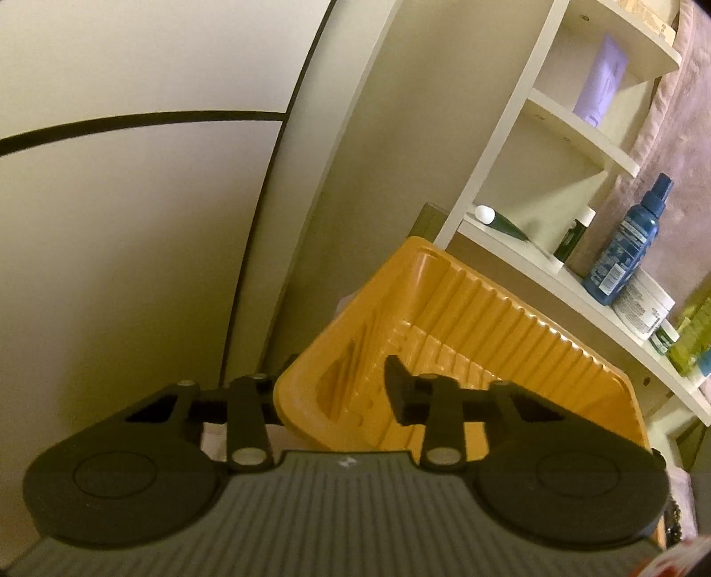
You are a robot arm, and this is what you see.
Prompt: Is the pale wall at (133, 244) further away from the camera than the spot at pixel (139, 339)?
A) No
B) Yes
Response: A) No

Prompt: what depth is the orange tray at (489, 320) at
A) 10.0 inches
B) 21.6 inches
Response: A) 10.0 inches

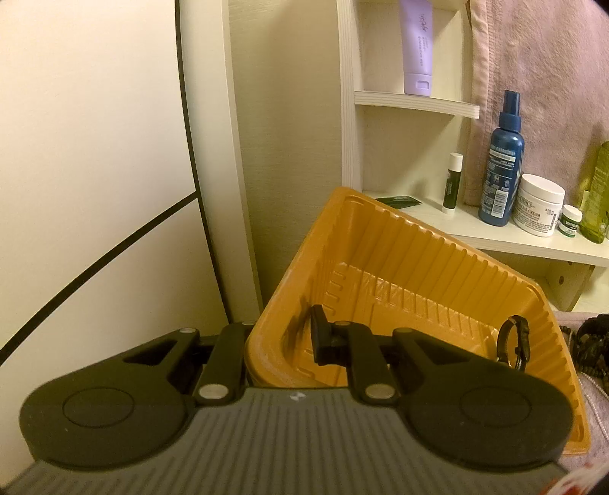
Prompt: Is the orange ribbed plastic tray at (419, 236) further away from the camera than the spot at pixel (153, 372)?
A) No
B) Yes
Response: B) Yes

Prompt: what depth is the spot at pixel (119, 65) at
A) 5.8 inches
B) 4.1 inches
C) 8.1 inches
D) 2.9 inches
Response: C) 8.1 inches

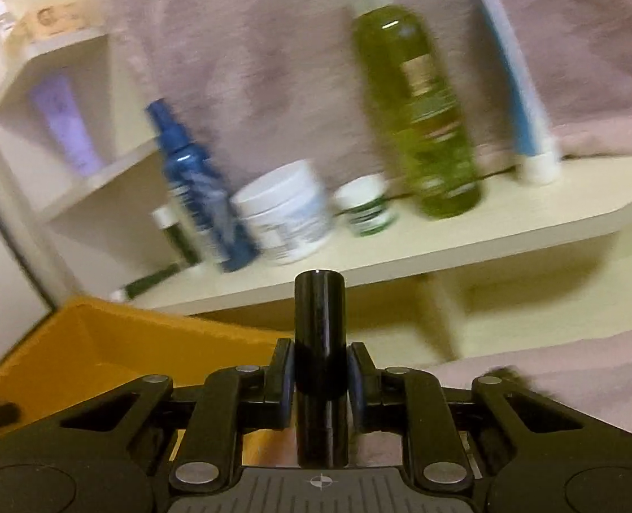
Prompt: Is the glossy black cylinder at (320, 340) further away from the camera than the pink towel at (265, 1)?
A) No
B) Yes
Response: A) No

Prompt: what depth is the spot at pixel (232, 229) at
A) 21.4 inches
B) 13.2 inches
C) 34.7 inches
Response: B) 13.2 inches

